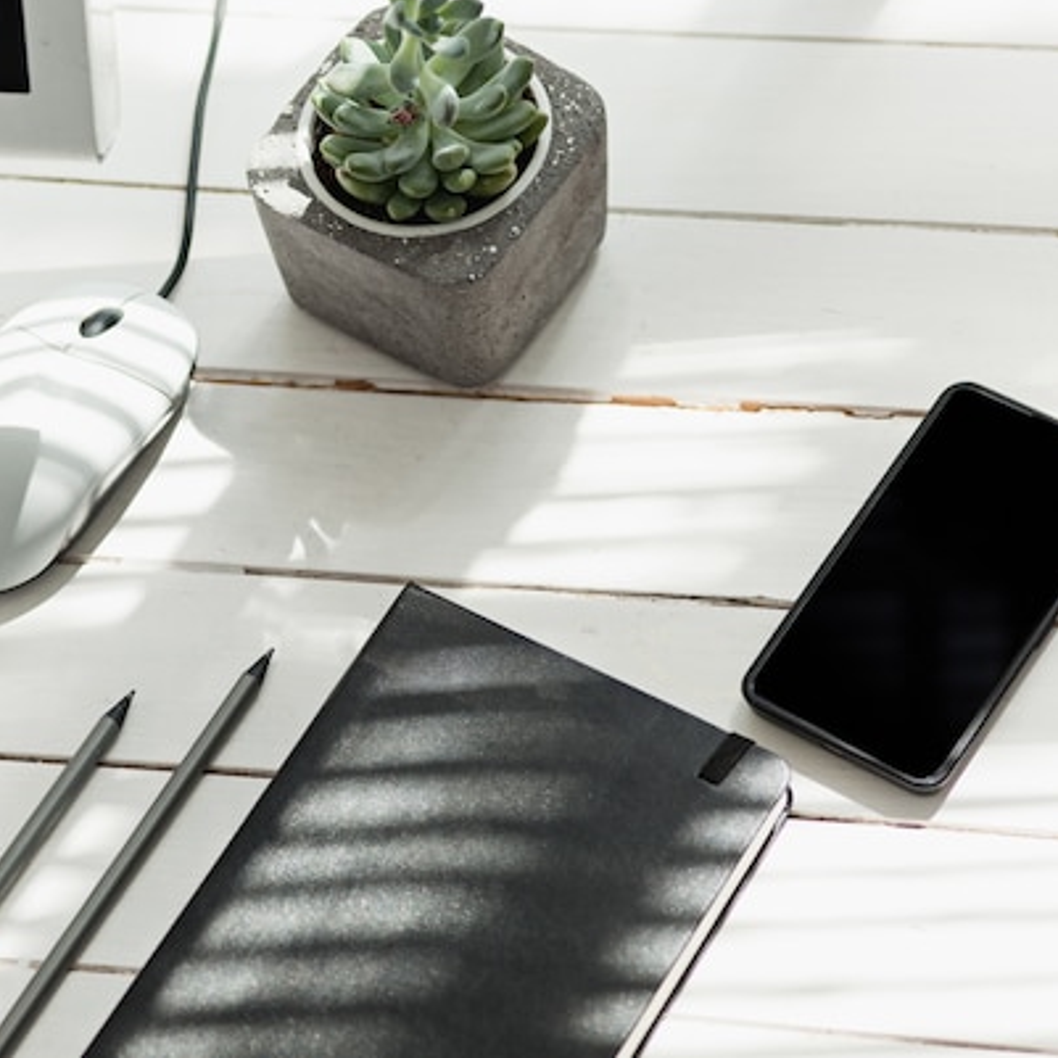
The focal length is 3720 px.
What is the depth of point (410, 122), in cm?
124.0
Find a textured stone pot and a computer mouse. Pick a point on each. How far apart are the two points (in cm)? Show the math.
Textured stone pot: at (449, 265), depth ≈ 125.8 cm
Computer mouse: at (46, 431), depth ≈ 126.8 cm
Difference across the image ≈ 14.8 cm
Depth difference = 126.8 - 125.8 = 1.0 cm
Straight-line distance = √(difference across the image² + depth difference²) = √(14.8² + 1.0²) = 14.8 cm
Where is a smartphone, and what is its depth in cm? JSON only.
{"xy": [945, 584], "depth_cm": 123.6}
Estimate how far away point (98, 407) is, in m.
1.278
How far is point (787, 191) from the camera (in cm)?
134.8
